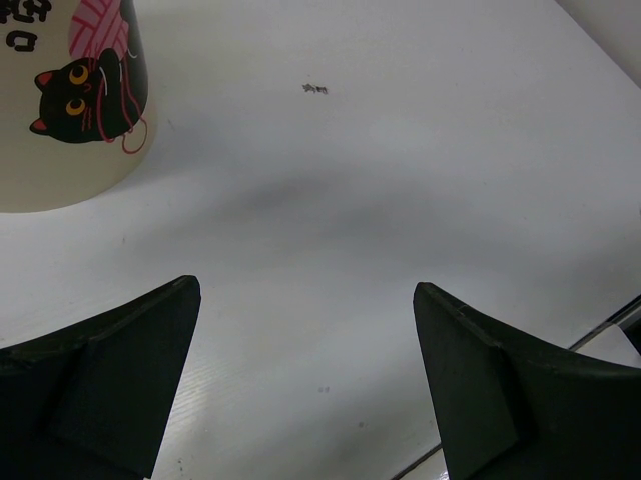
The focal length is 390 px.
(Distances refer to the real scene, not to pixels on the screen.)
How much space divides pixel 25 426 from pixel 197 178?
1.080 ft

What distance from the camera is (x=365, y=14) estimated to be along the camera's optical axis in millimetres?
547

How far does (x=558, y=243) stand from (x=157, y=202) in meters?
0.432

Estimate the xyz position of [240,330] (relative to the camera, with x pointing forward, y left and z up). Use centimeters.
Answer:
(32.2, 6.5, -7.1)

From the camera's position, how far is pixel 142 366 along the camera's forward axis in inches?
4.12

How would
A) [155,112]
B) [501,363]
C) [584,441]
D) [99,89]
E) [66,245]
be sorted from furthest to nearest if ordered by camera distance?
[155,112] → [66,245] → [99,89] → [501,363] → [584,441]

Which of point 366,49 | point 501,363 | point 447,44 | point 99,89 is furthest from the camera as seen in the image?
point 447,44

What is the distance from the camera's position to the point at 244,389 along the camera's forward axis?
30.4 cm

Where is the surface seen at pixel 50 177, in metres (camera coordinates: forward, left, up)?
(0.289, 0.200, 0.049)

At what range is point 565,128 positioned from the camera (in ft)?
1.785

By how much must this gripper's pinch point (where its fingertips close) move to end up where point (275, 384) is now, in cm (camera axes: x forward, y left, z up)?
(16.2, 2.9, -9.5)

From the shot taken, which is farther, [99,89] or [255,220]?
[255,220]

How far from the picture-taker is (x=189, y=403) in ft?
0.954

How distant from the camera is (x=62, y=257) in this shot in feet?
1.026

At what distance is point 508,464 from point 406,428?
0.265 meters

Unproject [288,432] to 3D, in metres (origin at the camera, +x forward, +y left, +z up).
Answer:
(0.298, 0.024, -0.144)

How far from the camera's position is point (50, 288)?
0.989 feet

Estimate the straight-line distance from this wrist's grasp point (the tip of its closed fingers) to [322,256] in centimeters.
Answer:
21.9

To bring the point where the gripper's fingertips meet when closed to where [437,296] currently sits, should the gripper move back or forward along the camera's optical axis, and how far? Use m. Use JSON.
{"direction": "back", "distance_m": 0.027}

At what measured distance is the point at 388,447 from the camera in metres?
0.311

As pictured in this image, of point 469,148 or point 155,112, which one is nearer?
point 155,112

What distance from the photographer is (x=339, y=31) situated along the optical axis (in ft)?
1.697

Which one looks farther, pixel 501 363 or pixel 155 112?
pixel 155 112

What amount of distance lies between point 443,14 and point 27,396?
0.691m

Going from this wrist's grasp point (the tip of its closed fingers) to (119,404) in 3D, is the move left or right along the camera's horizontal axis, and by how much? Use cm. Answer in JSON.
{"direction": "left", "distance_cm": 4.2}

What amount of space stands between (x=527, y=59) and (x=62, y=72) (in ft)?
2.040

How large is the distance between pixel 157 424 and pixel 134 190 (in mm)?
284
